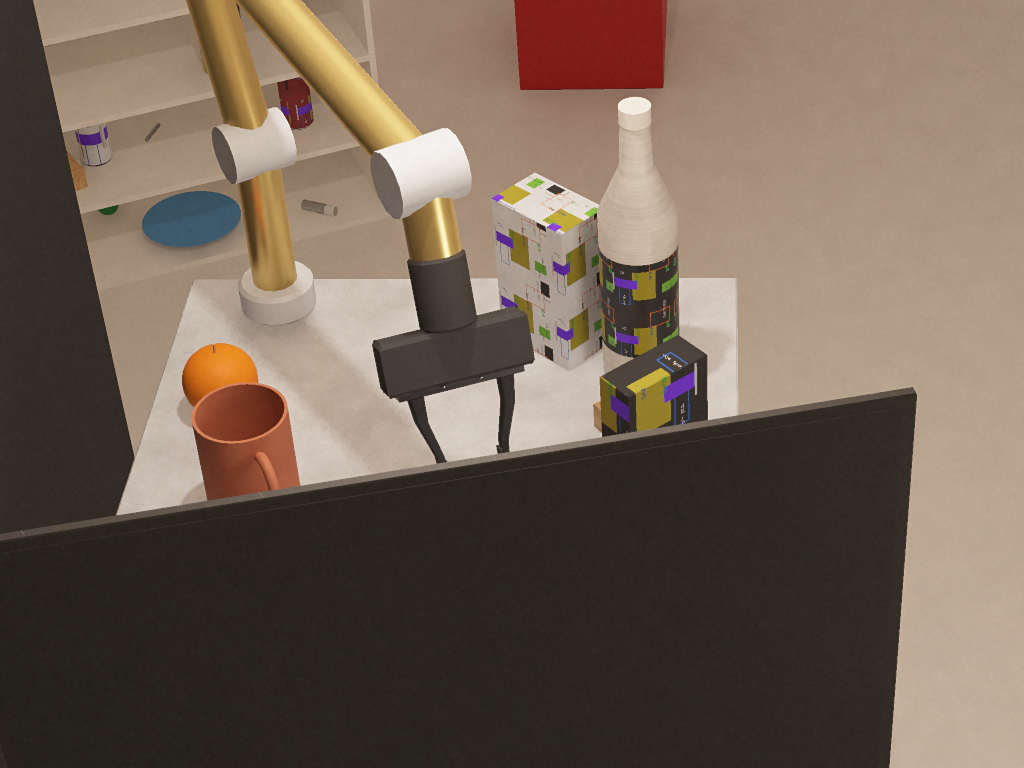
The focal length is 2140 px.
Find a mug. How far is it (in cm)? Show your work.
Pixel: (249, 457)
Opposite edges: (196, 445), (291, 430)
Apparent span = sqrt((291 - 196)^2 + (445 - 430)^2) = 96 px
Real span ≈ 8.6 cm
Depth = focal length * real span / apparent span = 2140 * 8.6 / 96 = 191.7 cm
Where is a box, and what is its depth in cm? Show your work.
Pixel: (550, 266)
Opposite edges: (544, 177), (549, 359)
Apparent span = sqrt((549 - 544)^2 + (359 - 177)^2) = 182 px
Real span ≈ 18.3 cm
Depth = focal length * real span / apparent span = 2140 * 18.3 / 182 = 215.2 cm
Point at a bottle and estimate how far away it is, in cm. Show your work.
Pixel: (637, 246)
Opposite edges: (598, 235), (677, 234)
Apparent span = sqrt((677 - 598)^2 + (235 - 234)^2) = 79 px
Real span ≈ 7.4 cm
Depth = focal length * real span / apparent span = 2140 * 7.4 / 79 = 200.5 cm
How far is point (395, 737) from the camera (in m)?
1.45
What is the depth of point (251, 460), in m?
1.93
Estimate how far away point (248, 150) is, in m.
2.10
